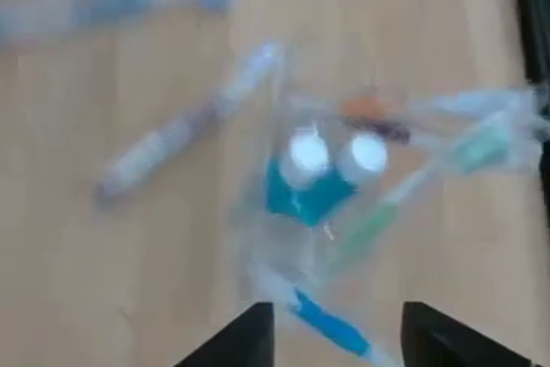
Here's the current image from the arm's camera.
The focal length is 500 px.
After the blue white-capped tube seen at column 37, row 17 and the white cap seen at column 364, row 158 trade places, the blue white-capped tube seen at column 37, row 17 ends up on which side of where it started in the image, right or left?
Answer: Right
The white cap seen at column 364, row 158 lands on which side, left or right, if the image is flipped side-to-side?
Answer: Left
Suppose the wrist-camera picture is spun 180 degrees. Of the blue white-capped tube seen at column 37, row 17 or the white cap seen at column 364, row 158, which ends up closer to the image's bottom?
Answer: The blue white-capped tube
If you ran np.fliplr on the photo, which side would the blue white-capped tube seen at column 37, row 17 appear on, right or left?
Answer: Right
